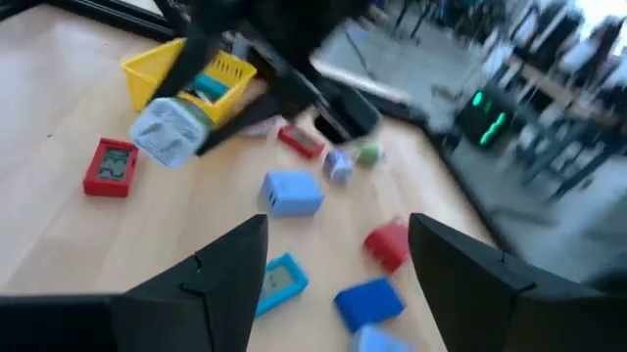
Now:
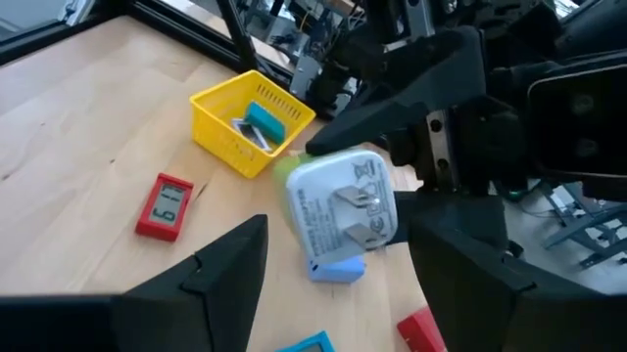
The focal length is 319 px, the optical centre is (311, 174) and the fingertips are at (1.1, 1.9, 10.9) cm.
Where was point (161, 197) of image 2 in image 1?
[106, 159]
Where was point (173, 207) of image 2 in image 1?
[121, 166]
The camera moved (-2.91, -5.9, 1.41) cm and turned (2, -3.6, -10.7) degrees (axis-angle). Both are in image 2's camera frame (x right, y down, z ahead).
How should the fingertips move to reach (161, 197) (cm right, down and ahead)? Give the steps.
In image 1: (106, 159)
Lens distortion: small
Without the rotation = (106, 159) rotated by (-2, 3.6, 10.7) degrees = (139, 136)
Disparity in y = 136 - 197 = -61 px
Pixels from centre = 136 - 174 = -38 px
Depth = (focal length * move down - pixels from centre * move ahead) / disparity = (319 * (-5.9) - (-38) * 1.41) / (-61) = (-1882.1 - (-53.58)) / (-61) = -1828.52 / (-61) = 30.0 cm
Right of the camera = (x - centre x) * depth / focal length = (161 - 311) * 30.0 / 319 = -14.1 cm
Down from the camera = (y - centre y) * depth / focal length = (197 - 174) * 30.0 / 319 = 2.2 cm
Offset = (right, down, depth) - fingertips = (-14.1, 2.2, 30.0) - (1.1, 1.9, 10.9) = (-15.2, 0.3, 19.1) cm
Between the fingers? no
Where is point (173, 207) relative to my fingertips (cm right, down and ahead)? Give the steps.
In image 1: (121, 166)
Lens distortion: small
Without the rotation = (121, 166) rotated by (-2, 3.6, 10.7) degrees = (151, 145)
Disparity in y = 145 - 207 = -62 px
Pixels from centre = 145 - 174 = -29 px
Depth = (focal length * move down - pixels from centre * move ahead) / disparity = (319 * (-5.9) - (-29) * 1.41) / (-62) = (-1882.1 - (-40.89)) / (-62) = -1841.21 / (-62) = 29.7 cm
Right of the camera = (x - centre x) * depth / focal length = (173 - 311) * 29.7 / 319 = -12.8 cm
Down from the camera = (y - centre y) * depth / focal length = (207 - 174) * 29.7 / 319 = 3.1 cm
Offset = (right, down, depth) - fingertips = (-12.8, 3.1, 29.7) - (1.1, 1.9, 10.9) = (-13.9, 1.2, 18.8) cm
Between the fingers? no
